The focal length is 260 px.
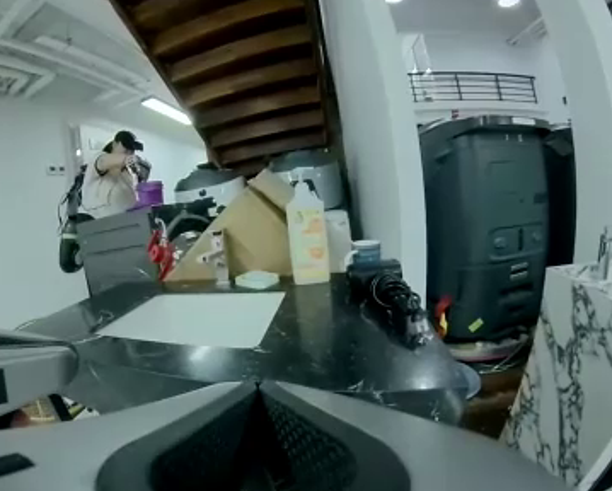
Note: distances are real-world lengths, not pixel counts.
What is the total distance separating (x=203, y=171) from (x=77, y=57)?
1.760 m

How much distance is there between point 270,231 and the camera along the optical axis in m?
0.746

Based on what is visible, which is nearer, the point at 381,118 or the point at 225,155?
the point at 381,118

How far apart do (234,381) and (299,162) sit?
1.607 metres

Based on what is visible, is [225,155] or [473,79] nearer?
[225,155]

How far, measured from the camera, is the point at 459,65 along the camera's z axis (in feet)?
15.414

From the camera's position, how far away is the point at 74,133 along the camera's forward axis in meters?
1.985

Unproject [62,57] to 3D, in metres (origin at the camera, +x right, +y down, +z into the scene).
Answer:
(-2.033, -1.728, 1.337)

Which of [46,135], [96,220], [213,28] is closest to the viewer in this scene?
[96,220]

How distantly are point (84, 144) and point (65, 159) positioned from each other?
337 millimetres

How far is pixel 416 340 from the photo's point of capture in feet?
1.256

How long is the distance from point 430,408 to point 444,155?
986 millimetres

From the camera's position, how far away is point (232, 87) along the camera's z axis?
1.970 m

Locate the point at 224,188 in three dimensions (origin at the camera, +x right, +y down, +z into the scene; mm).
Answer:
(-571, -412, 1739)

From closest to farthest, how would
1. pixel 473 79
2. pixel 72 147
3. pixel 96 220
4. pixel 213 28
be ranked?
pixel 96 220 → pixel 213 28 → pixel 72 147 → pixel 473 79

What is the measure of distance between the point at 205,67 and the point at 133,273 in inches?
68.65

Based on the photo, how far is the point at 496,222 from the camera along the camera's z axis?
3.093 feet

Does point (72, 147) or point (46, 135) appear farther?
point (72, 147)

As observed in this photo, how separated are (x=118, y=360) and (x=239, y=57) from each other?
215.8cm

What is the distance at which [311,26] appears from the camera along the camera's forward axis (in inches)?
62.40

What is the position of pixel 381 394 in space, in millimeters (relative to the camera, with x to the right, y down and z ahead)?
(94, 175, 281)

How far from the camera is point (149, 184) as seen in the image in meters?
1.273

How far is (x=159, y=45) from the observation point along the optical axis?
1488mm
